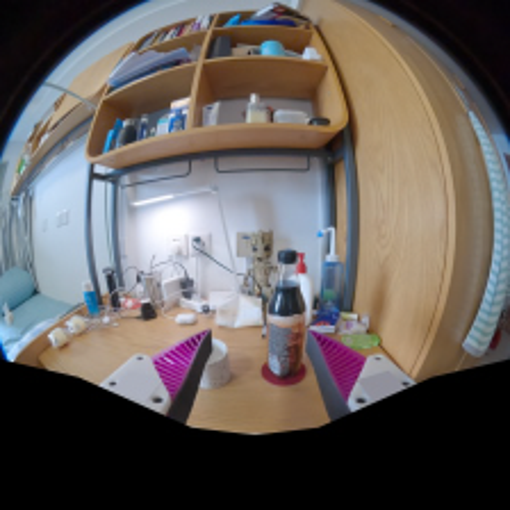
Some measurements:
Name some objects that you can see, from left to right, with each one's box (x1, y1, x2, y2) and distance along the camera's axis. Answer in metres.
white cup: [200, 339, 230, 389], 0.285 m
white tissue pack: [216, 294, 262, 328], 0.527 m
clear bottle with white cap: [246, 93, 269, 123], 0.411 m
red round coaster: [262, 362, 305, 385], 0.330 m
dark soda bottle: [266, 250, 305, 378], 0.288 m
white bottle with red pump: [296, 253, 314, 326], 0.492 m
clear blue wash bottle: [316, 228, 344, 316], 0.548 m
green plastic packet: [342, 332, 380, 351], 0.383 m

